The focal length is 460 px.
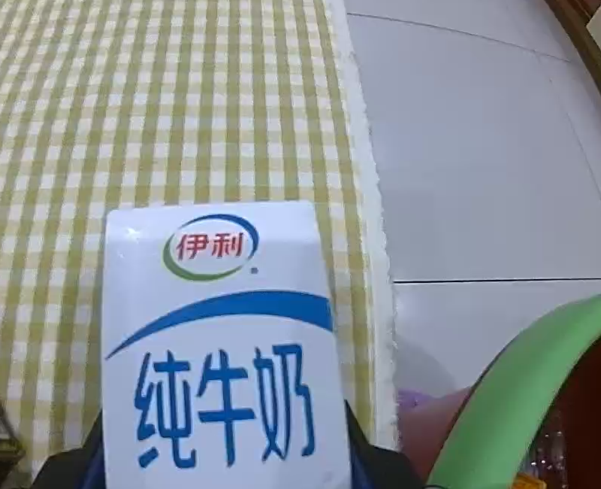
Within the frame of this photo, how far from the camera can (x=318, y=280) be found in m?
0.10

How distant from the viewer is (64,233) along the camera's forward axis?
135mm

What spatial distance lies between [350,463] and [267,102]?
13.0 centimetres

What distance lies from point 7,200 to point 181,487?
0.12m

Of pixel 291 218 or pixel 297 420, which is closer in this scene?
pixel 297 420

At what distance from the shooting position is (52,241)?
0.13 metres

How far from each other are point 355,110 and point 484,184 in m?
0.66

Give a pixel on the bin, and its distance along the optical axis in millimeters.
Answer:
[516, 395], 110 millimeters

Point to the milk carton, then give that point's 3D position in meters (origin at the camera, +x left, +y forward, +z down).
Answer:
(227, 425), at (0.014, 0.087, 0.036)

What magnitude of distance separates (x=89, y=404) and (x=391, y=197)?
25.12 inches

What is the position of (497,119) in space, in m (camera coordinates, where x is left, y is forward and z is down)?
(-0.396, 0.840, -0.252)

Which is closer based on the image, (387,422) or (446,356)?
(387,422)

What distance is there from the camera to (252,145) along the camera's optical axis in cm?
16.0

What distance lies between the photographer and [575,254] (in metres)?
0.74

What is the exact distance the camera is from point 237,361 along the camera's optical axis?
0.09 m

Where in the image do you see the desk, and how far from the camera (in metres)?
(50, 124), 0.151 metres

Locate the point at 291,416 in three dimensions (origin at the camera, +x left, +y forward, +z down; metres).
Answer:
(0.001, 0.090, 0.035)

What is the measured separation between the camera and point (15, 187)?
13.8cm

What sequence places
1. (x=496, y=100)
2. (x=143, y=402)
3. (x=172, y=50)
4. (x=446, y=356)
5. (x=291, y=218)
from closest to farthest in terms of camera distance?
(x=143, y=402), (x=291, y=218), (x=172, y=50), (x=446, y=356), (x=496, y=100)

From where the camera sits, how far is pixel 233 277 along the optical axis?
10.1cm
